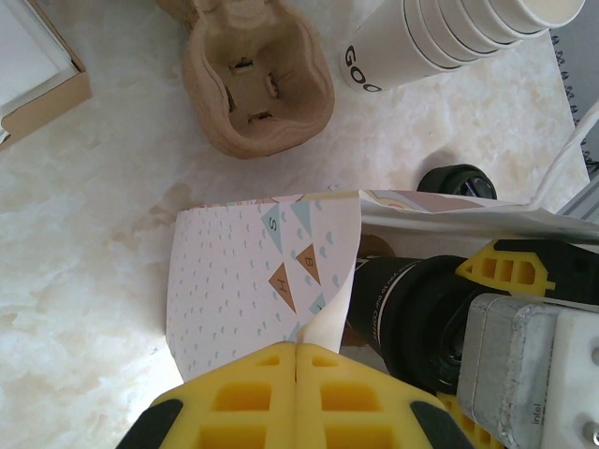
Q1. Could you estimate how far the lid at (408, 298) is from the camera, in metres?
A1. Roughly 0.211 metres.

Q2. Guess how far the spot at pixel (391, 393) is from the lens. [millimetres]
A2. Maybe 67 millimetres.

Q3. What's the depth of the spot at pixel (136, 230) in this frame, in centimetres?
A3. The spot at pixel (136, 230) sits about 30.6 centimetres away.

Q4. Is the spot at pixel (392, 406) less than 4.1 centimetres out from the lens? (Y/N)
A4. N

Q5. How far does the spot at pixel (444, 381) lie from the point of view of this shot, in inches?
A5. About 8.1 inches.

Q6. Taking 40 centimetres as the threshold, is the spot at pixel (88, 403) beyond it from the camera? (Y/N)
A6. N

